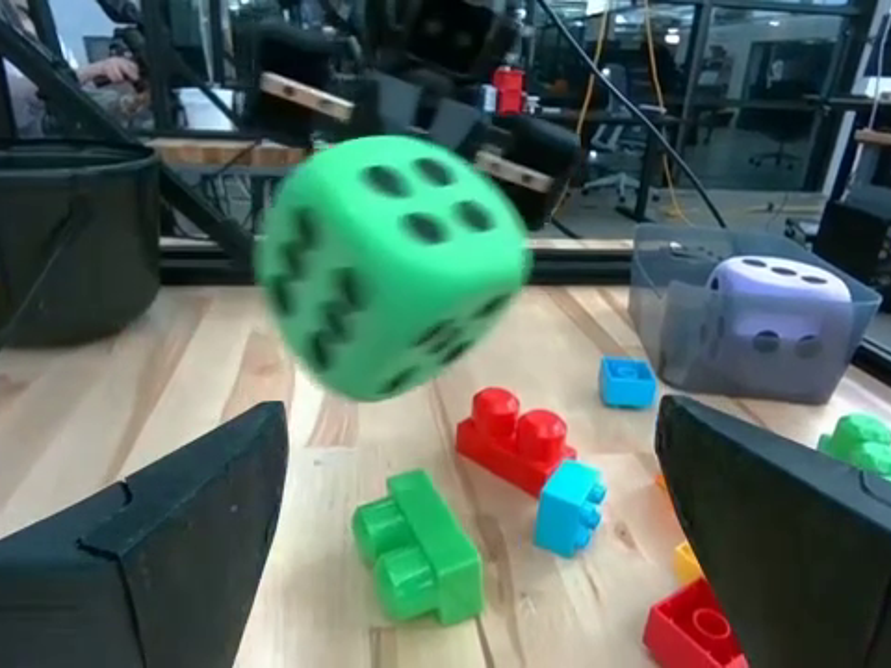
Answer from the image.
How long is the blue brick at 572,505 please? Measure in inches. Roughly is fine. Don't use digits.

two inches

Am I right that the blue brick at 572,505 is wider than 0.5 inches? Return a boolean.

true

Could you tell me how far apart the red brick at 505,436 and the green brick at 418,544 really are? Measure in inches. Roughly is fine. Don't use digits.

four inches

